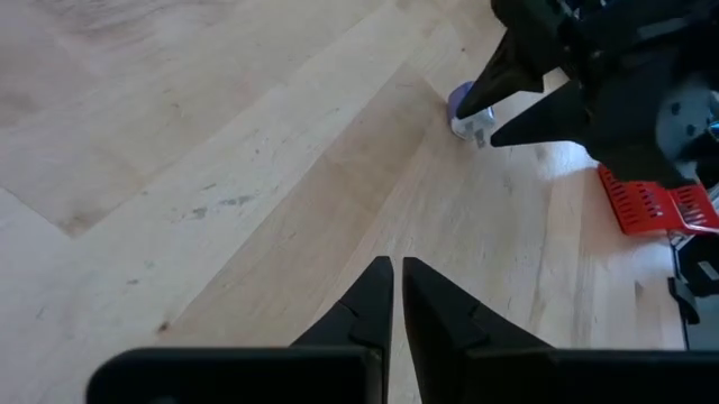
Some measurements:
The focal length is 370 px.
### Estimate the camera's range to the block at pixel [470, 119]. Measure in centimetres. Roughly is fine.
Approx. 28 cm.

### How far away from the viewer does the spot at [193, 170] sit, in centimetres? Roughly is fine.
Approx. 17 cm.

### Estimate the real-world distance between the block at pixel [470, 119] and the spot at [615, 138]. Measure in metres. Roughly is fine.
Approx. 0.11 m.

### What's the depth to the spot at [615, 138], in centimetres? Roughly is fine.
Approx. 18 cm.

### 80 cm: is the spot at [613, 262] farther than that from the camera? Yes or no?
No.

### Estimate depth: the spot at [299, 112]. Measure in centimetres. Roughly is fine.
Approx. 21 cm.

